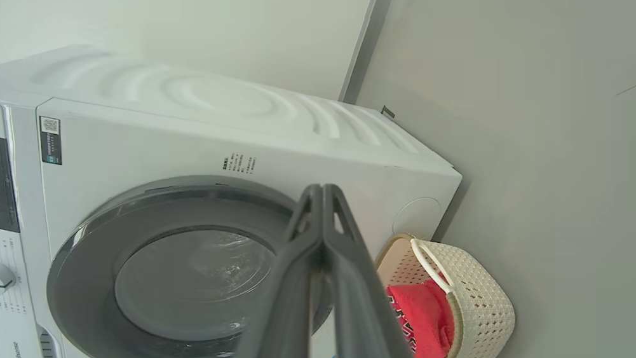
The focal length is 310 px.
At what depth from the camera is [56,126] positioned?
1.286 feet

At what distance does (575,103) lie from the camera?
1.340 ft

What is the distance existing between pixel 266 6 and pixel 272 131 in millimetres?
593

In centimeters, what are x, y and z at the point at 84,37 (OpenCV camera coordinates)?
(-66.6, -40.6, 86.6)

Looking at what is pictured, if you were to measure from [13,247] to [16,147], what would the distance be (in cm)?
17.5

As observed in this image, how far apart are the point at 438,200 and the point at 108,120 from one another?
524 millimetres

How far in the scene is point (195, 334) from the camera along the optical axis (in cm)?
62.7

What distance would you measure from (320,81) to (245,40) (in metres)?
0.27

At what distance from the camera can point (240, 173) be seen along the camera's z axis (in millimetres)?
476

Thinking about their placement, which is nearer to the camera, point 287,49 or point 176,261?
point 176,261

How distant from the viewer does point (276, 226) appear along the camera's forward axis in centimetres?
47.1

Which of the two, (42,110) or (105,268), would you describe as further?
(105,268)

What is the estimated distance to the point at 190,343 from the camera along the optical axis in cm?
62.2

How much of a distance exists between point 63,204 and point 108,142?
123 mm

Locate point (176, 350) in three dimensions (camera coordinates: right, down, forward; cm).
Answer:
(-28.6, 34.7, 60.3)

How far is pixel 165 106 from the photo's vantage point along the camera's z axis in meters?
0.48

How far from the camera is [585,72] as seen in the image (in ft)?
1.32

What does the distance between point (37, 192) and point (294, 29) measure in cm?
79.4

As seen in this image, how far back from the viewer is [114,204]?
0.42 meters

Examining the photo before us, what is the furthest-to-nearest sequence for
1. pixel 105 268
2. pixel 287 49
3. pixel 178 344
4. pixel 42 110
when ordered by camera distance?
pixel 287 49 → pixel 178 344 → pixel 105 268 → pixel 42 110

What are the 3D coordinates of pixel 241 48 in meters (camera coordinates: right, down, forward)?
(-0.236, -0.405, 0.966)

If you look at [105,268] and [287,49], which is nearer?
[105,268]

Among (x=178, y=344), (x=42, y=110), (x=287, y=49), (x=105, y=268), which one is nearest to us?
(x=42, y=110)
